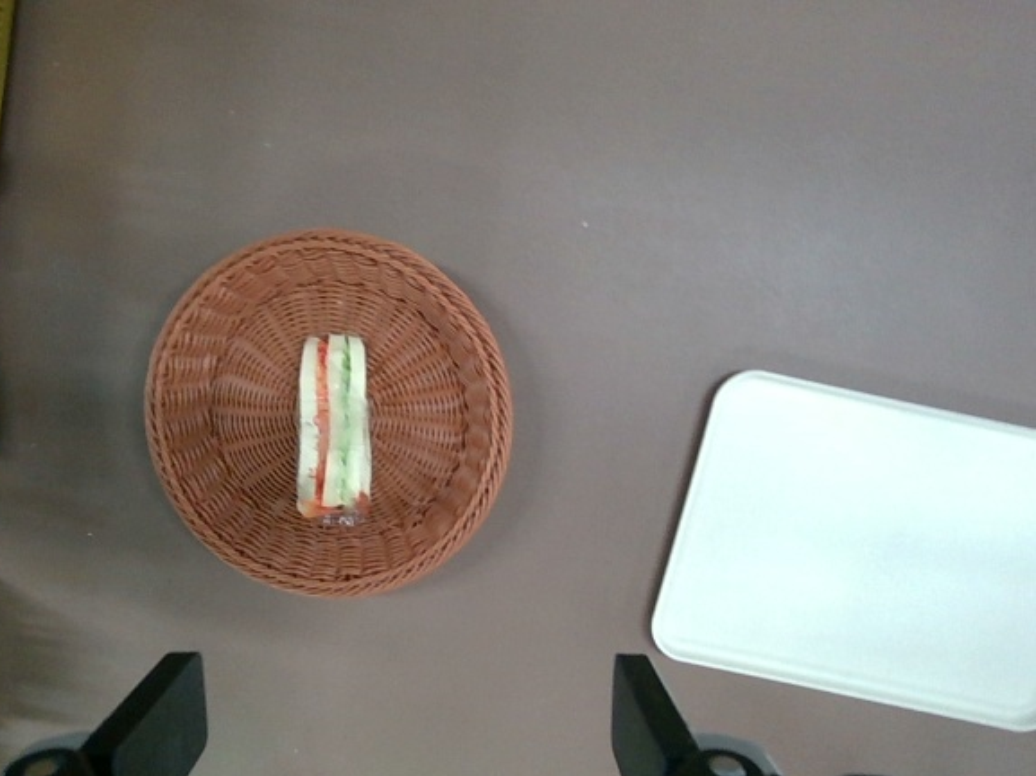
### If you wanted to hide one of these under the other, which would go underneath, the basket at (218, 458) or the sandwich?
the sandwich

### If both were equally far from the lens, would the sandwich block more of the view behind it than the basket at (218, 458)?
no

### Suppose the image is cut down the middle and the two halves trade places. Would the sandwich then sit in the left-hand half?
no

### If something struck the sandwich on its right as seen in the photo, would the sandwich move toward the middle or the edge of the frame?
the edge

